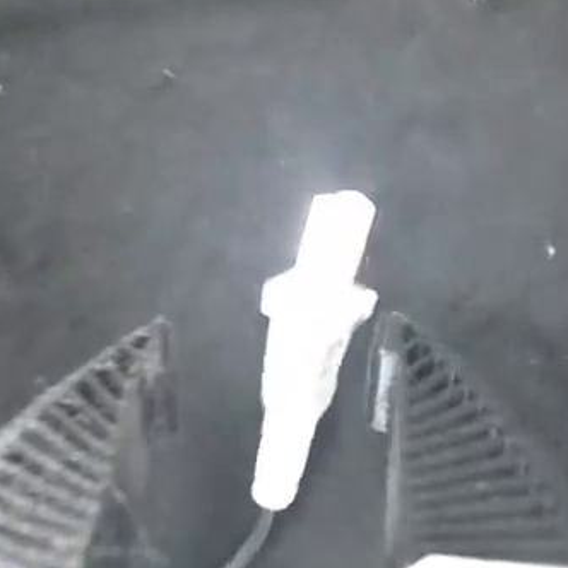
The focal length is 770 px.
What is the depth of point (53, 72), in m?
0.143
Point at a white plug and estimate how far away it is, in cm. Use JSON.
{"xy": [301, 377], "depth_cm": 13.4}
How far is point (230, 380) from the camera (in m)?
0.140
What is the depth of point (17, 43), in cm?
14.4
